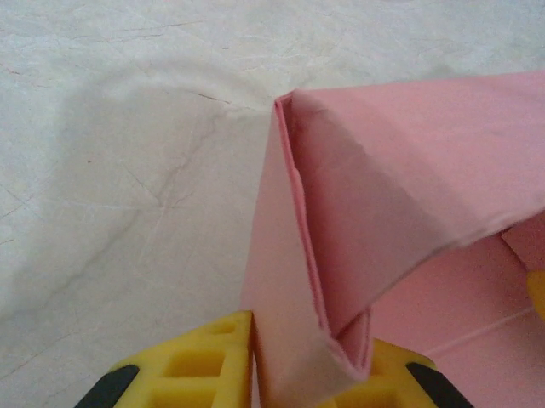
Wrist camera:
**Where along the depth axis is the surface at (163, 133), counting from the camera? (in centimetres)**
16.4 cm.

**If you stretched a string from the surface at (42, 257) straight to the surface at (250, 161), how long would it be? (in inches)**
3.8 in.

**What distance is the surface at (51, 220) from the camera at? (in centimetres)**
13.4 cm.

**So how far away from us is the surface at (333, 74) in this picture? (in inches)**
8.4 in.

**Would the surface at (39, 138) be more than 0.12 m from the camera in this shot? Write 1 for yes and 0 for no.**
1

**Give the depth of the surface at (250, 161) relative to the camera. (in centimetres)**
16.8 cm.

